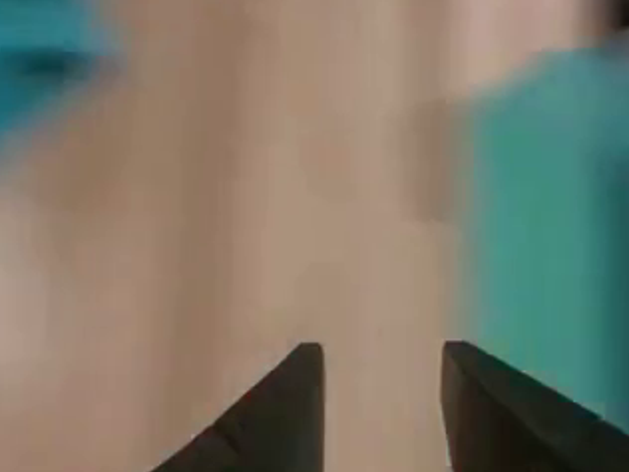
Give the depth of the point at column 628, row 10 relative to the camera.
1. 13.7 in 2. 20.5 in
2
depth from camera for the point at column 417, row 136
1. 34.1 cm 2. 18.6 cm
1
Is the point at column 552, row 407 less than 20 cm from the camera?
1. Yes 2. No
1
